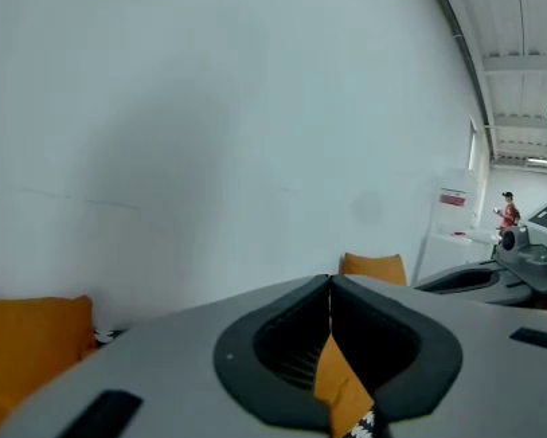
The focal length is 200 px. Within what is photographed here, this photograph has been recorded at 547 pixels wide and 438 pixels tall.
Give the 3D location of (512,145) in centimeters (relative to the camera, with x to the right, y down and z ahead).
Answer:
(504.7, -134.3, 225.1)

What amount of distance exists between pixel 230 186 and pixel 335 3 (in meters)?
0.673

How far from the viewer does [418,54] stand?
685mm

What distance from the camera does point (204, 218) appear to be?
456 mm

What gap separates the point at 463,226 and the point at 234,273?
1347 mm

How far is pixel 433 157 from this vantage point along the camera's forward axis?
3.305ft

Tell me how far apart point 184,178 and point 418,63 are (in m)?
1.239

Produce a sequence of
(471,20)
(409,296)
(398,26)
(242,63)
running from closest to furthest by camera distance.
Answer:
(409,296) < (242,63) < (398,26) < (471,20)

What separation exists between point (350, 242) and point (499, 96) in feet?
11.133

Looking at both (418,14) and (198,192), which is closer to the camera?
(198,192)

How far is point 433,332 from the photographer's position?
4.8cm

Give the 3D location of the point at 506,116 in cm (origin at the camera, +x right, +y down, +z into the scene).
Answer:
(374.7, -154.5, 164.9)

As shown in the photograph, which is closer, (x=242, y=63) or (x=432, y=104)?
(x=242, y=63)

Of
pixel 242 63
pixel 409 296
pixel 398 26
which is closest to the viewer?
pixel 409 296

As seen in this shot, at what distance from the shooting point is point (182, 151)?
1.283ft

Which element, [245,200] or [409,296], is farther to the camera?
[245,200]

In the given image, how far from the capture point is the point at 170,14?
27.7 cm

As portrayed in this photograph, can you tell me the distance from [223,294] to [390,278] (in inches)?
24.66

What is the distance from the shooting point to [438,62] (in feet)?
2.713

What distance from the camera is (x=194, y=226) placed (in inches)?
17.66

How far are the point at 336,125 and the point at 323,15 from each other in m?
0.360

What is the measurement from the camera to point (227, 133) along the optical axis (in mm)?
422

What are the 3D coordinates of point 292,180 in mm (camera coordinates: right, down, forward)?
(48, -102, 536)
